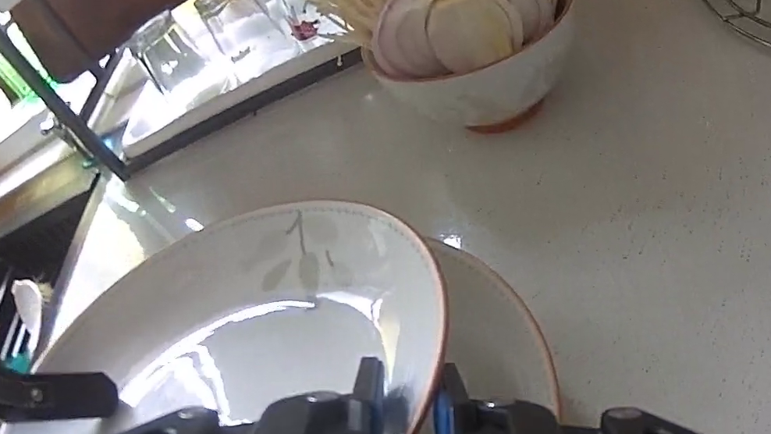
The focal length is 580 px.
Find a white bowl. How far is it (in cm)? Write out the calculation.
Location: (490, 100)
Endpoints: (402, 102), (573, 40)
Size in the image = sqrt((573 - 402)**2 + (102 - 40)**2) = 182 px
Actual size ~ 9.0 cm
Distance from the camera = focal length * actual size / size in the image = 580 * 9.0 / 182 = 28.7 cm
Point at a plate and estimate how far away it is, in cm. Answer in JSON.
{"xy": [268, 304], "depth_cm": 20.4}
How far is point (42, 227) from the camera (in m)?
0.546
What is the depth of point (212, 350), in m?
0.202
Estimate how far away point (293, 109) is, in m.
0.420
